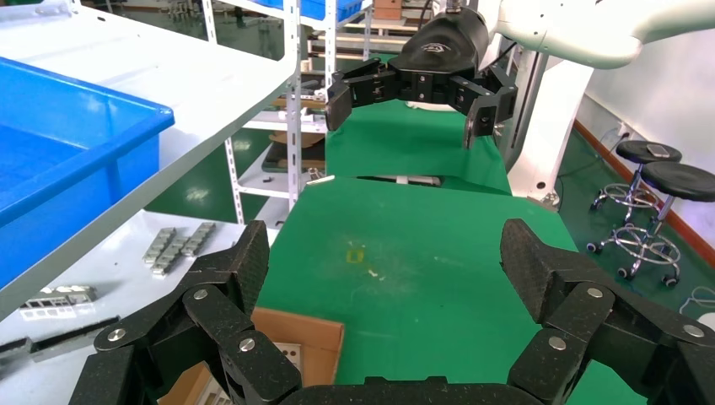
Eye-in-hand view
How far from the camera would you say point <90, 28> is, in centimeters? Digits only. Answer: 73.5
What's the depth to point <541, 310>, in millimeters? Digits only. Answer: 127
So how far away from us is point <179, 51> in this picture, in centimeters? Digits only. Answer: 70.2
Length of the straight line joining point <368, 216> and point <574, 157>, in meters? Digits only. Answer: 3.042
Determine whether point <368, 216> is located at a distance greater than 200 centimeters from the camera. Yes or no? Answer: No
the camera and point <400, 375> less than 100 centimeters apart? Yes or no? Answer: Yes
